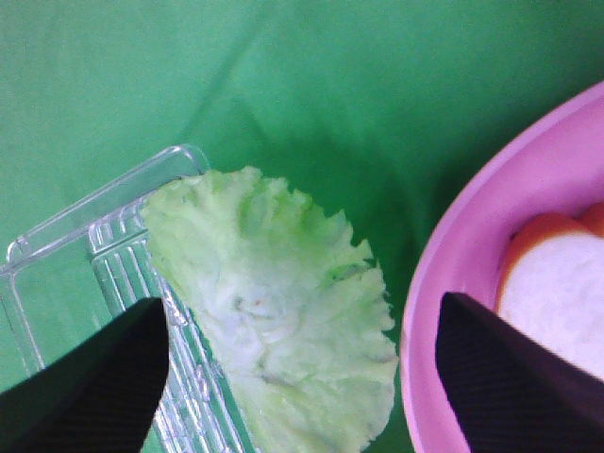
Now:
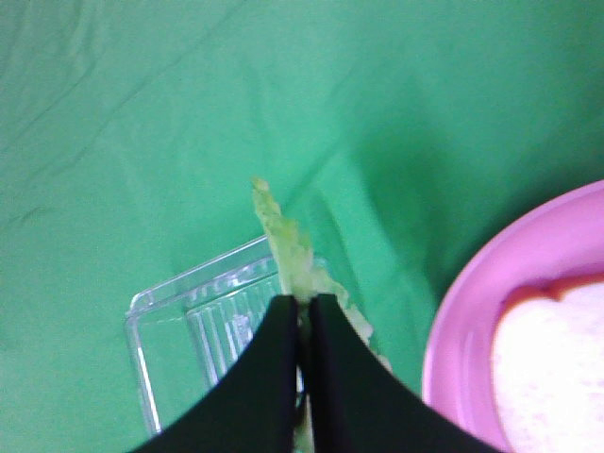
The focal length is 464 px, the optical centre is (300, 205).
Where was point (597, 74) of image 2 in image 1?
out of view
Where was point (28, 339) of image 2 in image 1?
out of view
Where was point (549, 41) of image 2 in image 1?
out of view
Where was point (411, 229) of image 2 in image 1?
[375, 136]
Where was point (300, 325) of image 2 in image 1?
on the gripper
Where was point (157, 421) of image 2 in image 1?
hidden
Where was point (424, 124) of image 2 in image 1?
out of view
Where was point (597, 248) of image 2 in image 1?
out of view
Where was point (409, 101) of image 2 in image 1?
out of view
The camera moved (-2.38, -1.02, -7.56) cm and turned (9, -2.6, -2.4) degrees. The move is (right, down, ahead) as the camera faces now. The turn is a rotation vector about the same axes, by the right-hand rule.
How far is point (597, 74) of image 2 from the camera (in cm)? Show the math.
In image 1: out of view, so can't triangulate
Depth ≈ 22.3 cm
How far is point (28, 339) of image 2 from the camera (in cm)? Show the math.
In image 1: out of view, so can't triangulate
Depth ≈ 42.4 cm
